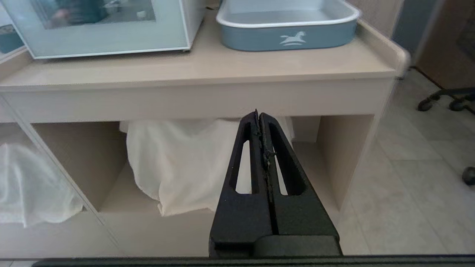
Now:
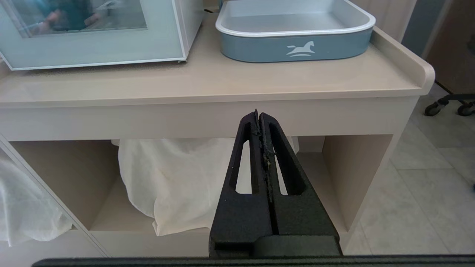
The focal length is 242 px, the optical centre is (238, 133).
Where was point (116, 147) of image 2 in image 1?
[125, 133]
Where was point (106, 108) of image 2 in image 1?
[120, 90]
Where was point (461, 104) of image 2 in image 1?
[452, 99]
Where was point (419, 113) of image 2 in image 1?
[412, 108]
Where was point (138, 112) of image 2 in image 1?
[148, 94]
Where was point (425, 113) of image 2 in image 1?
[418, 109]
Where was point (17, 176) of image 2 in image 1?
[32, 161]
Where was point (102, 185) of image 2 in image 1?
[110, 171]
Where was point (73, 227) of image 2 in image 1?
[84, 208]
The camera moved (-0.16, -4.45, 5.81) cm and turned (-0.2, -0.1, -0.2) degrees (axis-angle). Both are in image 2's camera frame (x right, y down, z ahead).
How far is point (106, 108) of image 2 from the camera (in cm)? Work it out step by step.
In image 1: (120, 90)
Lens distortion: small
With the camera's turn undone = (120, 90) rotated by (0.2, 0.1, 0.2) degrees = (121, 89)
Parallax in y = 89 − 108 = -19 px
Pixels from centre = 89 − 133 = -44 px
Depth = (focal length × move down − pixels from centre × move ahead) ÷ parallax = (242 × (-4.45) − (-44) × 5.81) ÷ (-19) = (-1076.9 − (-255.64)) ÷ (-19) = -821.26 ÷ (-19) = 43.2 cm
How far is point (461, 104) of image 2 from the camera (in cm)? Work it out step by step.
In image 1: (452, 99)
Lens distortion: small
With the camera's turn undone = (452, 99) rotated by (0.2, 0.1, 0.2) degrees = (453, 99)
Parallax in x = 453 − 461 = -8 px, too small to triangulate
Estimated depth ≈ 171.2 cm
